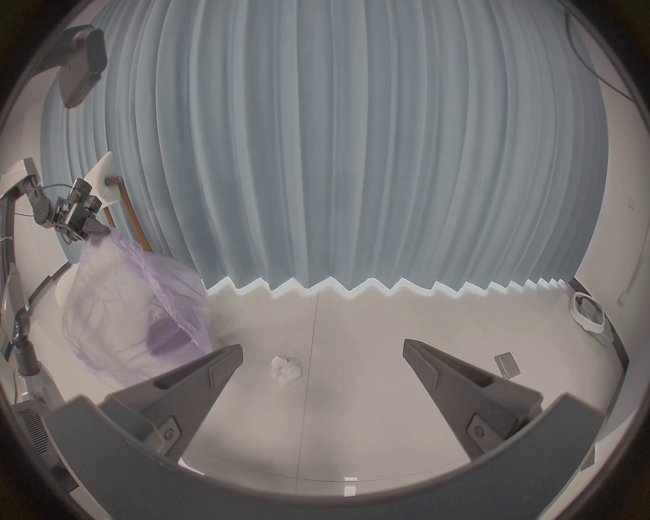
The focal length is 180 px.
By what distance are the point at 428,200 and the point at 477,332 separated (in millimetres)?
596

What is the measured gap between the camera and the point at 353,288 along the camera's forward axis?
0.84 m

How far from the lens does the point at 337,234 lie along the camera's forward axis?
2.399ft

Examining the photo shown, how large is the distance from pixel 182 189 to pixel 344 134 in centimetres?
70.7

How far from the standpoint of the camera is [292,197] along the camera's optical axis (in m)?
0.64

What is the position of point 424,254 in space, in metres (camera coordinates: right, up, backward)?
(0.457, 0.029, -0.733)

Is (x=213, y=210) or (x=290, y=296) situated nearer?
(x=213, y=210)

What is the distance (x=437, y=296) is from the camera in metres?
0.75

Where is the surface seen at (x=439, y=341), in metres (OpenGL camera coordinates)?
(0.452, -0.315, -0.568)

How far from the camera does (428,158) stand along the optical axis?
49.9cm

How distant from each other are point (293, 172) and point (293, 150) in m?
0.08

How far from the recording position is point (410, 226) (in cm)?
64.9

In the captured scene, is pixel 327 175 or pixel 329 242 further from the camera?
pixel 329 242

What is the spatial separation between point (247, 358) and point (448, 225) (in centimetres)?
95.3

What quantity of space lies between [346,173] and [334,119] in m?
0.20

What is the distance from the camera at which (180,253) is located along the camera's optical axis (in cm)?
78.4

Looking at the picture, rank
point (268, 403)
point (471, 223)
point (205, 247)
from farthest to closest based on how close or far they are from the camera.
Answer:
point (205, 247) > point (471, 223) > point (268, 403)

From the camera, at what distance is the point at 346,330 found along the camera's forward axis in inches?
25.93

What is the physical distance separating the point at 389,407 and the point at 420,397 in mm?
106

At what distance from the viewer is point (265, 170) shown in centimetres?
59.4

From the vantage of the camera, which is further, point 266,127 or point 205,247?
point 205,247

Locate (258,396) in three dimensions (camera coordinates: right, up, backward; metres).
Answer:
(-0.213, -0.436, -0.455)

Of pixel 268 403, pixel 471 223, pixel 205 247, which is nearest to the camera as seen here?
pixel 268 403
